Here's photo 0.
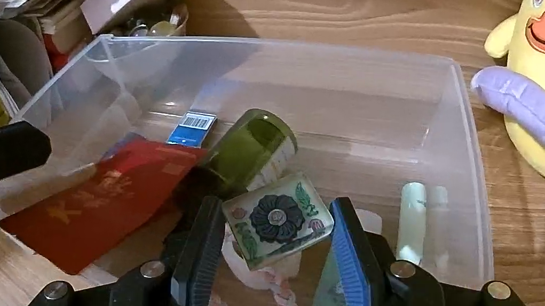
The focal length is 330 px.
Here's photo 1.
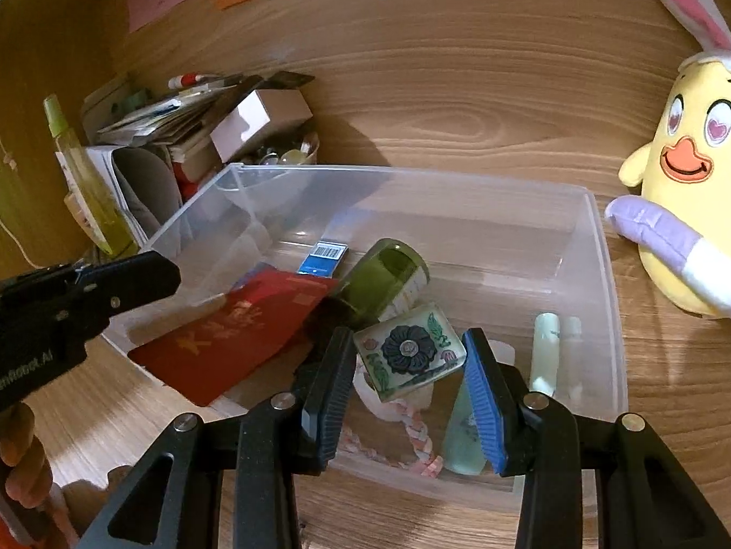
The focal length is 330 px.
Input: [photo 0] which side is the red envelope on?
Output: left
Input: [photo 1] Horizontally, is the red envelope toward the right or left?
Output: left
